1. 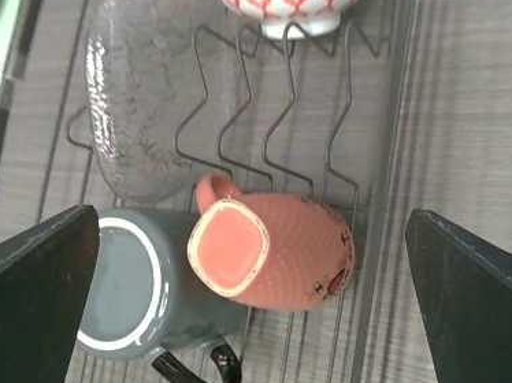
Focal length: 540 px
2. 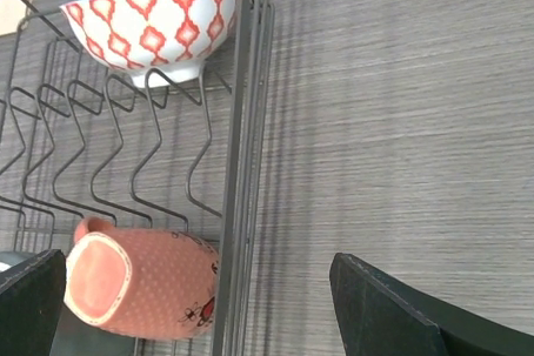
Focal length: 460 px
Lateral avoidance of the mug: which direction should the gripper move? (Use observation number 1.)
Right

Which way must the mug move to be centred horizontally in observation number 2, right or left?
Right

